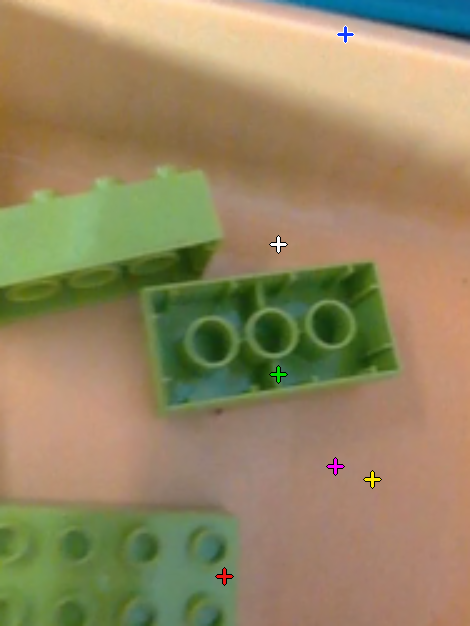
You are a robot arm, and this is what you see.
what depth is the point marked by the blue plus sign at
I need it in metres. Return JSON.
{"answer_m": 0.148}

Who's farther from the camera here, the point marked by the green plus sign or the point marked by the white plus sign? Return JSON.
{"answer": "point marked by the white plus sign"}

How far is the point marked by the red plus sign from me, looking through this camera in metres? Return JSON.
{"answer_m": 0.158}

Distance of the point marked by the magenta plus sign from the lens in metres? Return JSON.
{"answer_m": 0.190}

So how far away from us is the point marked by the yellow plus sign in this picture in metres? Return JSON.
{"answer_m": 0.191}

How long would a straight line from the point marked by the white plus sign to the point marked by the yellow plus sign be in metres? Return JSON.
{"answer_m": 0.073}

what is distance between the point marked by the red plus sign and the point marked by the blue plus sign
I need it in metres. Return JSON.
{"answer_m": 0.126}

